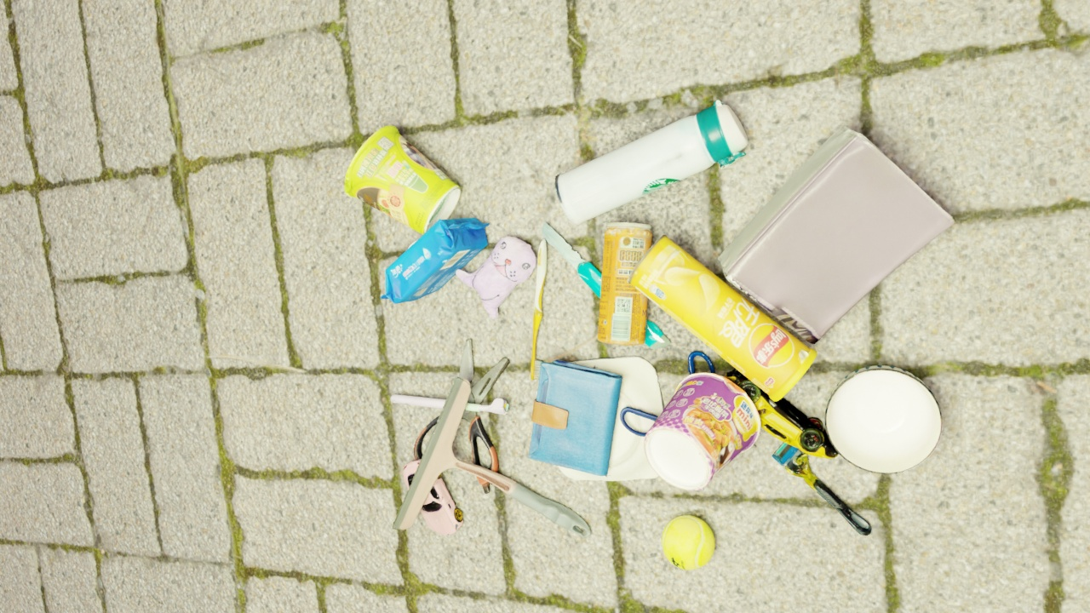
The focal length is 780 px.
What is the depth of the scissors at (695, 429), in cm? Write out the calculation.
Edges: (737, 385), (654, 471)
Real size across the line of sight ≈ 14.6 cm
Size in pixels = sqrt((737 - 654)^2 + (471 - 385)^2) = 120 px
Distance = focal length * real size / size in pixels = 780 * 14.6 / 120 = 94.9 cm
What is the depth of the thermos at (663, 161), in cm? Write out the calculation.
Edges: (561, 207), (741, 122)
Real size across the line of sight ≈ 23.4 cm
Size in pixels = sqrt((741 - 561)^2 + (207 - 122)^2) = 199 px
Distance = focal length * real size / size in pixels = 780 * 23.4 / 199 = 91.7 cm
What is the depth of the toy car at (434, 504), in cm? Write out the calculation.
Edges: (410, 461), (453, 533)
Real size across the line of sight ≈ 11.9 cm
Size in pixels = sqrt((453 - 410)^2 + (533 - 461)^2) = 84 px
Distance = focal length * real size / size in pixels = 780 * 11.9 / 84 = 110.5 cm
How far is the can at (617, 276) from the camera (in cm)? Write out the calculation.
Edges: (628, 222), (620, 345)
Real size across the line of sight ≈ 14.9 cm
Size in pixels = sqrt((628 - 620)^2 + (345 - 222)^2) = 123 px
Distance = focal length * real size / size in pixels = 780 * 14.9 / 123 = 94.5 cm
